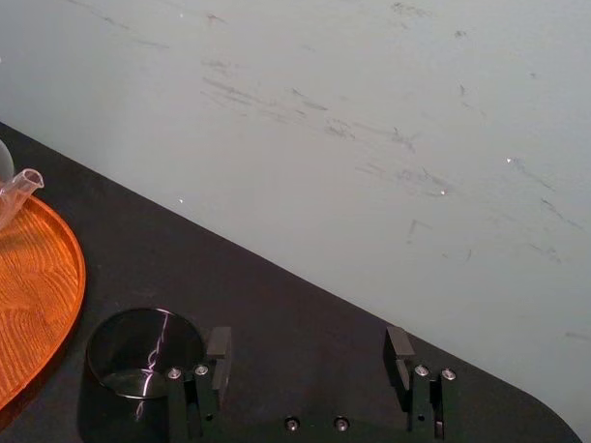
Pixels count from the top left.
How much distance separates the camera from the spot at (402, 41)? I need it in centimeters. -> I'd estimate 34.5 centimeters.
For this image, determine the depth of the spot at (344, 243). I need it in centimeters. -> Around 43.0 centimeters.
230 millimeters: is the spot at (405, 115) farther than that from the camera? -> yep
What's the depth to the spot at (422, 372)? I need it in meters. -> 0.150 meters from the camera.
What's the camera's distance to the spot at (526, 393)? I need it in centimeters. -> It's roughly 42.2 centimeters from the lens.
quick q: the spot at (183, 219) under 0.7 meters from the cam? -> yep
